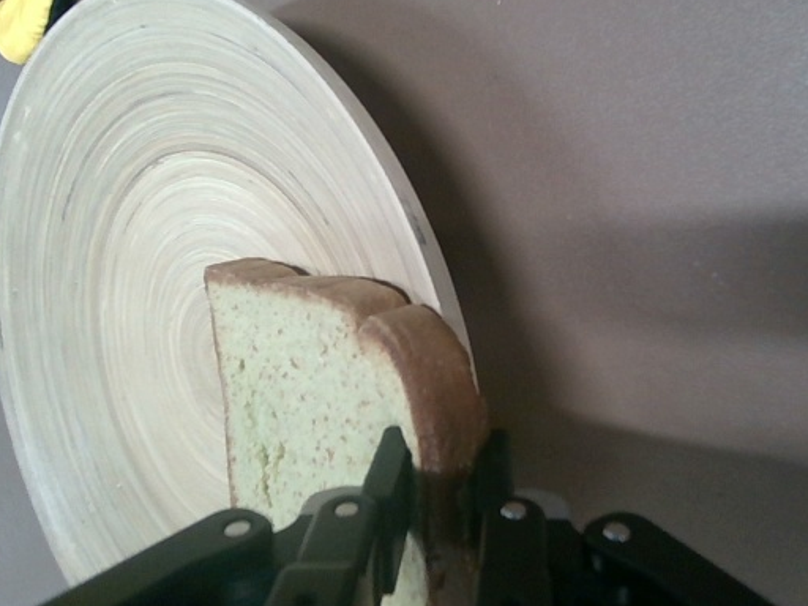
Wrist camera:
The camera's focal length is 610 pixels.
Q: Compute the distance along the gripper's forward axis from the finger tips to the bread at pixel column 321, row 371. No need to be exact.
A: 6 millimeters
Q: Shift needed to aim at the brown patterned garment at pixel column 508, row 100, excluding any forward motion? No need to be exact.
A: not in the image
